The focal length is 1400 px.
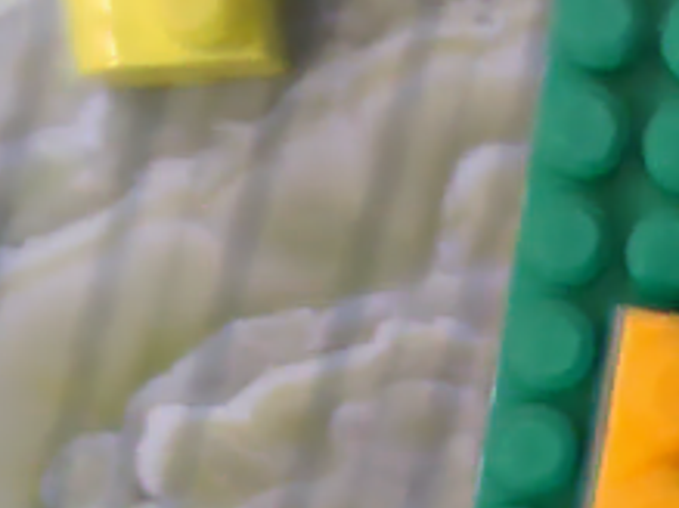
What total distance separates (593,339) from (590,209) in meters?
0.038

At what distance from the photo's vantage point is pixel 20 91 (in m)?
0.493

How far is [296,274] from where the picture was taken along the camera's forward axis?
1.578ft

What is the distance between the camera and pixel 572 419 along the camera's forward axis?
0.411 m

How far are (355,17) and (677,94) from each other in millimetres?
120

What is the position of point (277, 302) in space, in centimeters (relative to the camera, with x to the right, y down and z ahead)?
(-2.1, 1.6, 48.2)

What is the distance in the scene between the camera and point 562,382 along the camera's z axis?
407mm

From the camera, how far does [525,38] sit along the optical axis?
47.0 centimetres

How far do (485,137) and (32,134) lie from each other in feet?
0.490

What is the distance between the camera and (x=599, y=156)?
40.5 cm

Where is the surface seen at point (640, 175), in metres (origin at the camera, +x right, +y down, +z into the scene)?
(0.088, -0.024, 0.410)

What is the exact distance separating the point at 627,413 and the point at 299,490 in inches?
7.17

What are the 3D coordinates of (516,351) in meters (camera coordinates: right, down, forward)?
(0.052, 0.029, 0.413)

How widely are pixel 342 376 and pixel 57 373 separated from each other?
9.5cm

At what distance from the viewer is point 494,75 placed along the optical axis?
0.471 meters

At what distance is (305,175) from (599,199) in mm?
111

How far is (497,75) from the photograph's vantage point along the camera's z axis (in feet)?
1.545

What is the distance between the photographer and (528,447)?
409 millimetres
